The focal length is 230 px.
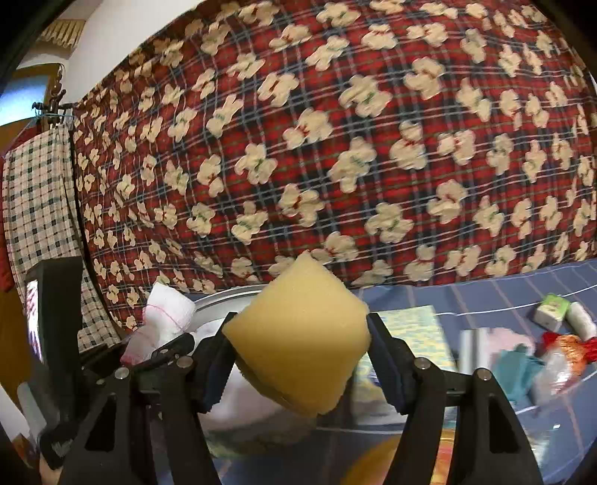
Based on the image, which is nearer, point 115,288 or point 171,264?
point 171,264

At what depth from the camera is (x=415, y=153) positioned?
29.6 cm

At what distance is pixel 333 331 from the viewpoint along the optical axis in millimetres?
95

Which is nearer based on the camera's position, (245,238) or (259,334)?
(259,334)

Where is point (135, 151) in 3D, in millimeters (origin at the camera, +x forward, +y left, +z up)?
(411, 410, 261)

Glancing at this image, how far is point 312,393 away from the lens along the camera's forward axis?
0.282 ft

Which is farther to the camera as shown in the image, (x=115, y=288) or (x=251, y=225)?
(x=115, y=288)

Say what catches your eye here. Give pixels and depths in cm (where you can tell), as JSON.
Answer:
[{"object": "cream-and-dark checked cloth", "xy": [37, 209]}, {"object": "pale yellow foam sponge block", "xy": [299, 336], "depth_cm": 8.9}]

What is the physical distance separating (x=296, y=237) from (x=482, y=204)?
0.34 meters

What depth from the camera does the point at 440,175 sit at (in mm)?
300

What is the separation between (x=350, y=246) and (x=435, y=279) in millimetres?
181

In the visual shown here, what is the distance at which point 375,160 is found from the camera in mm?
315

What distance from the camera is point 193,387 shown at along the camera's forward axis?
0.208 ft

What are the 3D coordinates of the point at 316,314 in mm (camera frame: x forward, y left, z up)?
(98, -7, -25)

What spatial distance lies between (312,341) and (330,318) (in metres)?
0.01

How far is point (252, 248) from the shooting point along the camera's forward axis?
0.43 meters

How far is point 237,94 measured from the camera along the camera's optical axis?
0.33 m

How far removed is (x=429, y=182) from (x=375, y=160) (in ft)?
0.31
